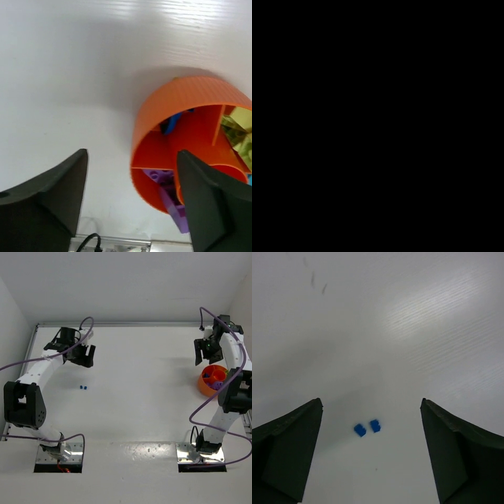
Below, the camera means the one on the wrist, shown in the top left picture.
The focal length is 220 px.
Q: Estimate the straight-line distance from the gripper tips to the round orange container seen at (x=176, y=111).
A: 56 mm
